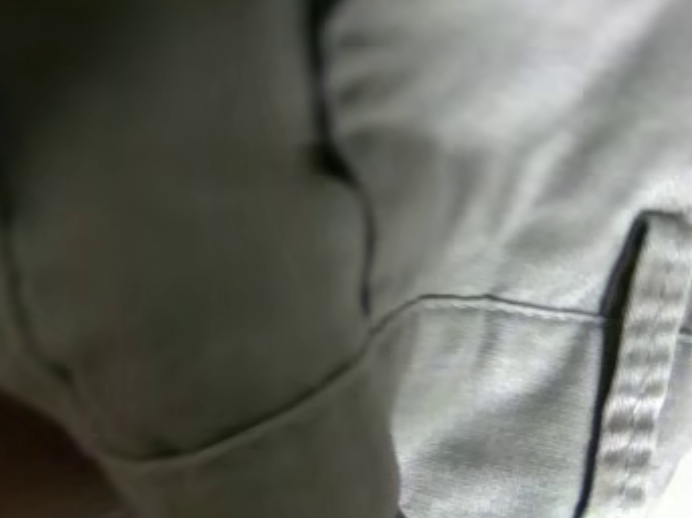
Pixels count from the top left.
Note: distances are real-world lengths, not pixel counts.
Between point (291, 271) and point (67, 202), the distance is 3 centimeters.
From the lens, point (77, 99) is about 7 centimeters away.
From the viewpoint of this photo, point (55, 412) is 8 centimeters away.
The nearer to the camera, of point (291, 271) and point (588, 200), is point (291, 271).
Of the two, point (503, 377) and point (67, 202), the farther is point (503, 377).
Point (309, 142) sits 8 centimeters from the camera.
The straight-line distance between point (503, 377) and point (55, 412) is 7 centimeters.
